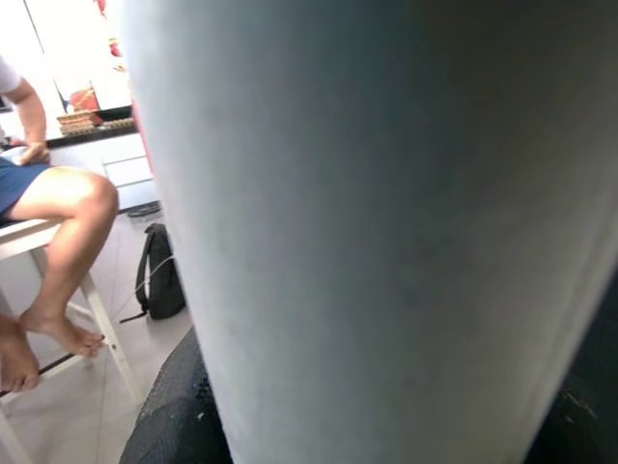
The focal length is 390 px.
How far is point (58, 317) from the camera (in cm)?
105.3
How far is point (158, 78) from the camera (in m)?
0.056
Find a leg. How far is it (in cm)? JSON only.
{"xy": [80, 197], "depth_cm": 95.7}
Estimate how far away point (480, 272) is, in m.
0.055
